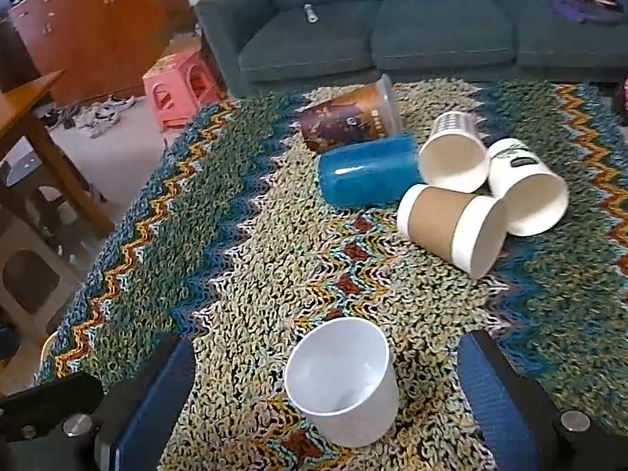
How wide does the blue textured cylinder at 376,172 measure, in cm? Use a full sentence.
The blue textured cylinder at 376,172 has a width of 6.4 centimeters.

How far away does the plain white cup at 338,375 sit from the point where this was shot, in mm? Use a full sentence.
The plain white cup at 338,375 appears at a camera distance of 250 millimeters.

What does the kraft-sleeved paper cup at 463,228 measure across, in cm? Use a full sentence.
To grasp the kraft-sleeved paper cup at 463,228, the gripper must open about 5.7 centimeters.

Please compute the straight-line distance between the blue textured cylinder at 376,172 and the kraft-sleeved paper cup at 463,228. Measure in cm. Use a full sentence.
The estimated distance from the kraft-sleeved paper cup at 463,228 to the blue textured cylinder at 376,172 is 12.2 centimeters.

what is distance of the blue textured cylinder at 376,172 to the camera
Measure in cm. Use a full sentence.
The estimated depth of the blue textured cylinder at 376,172 from the camera is 40.9 centimeters.

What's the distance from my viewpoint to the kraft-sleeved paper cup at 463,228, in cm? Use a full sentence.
Relative to the camera, the kraft-sleeved paper cup at 463,228 sits at a depth of 31.7 centimeters.

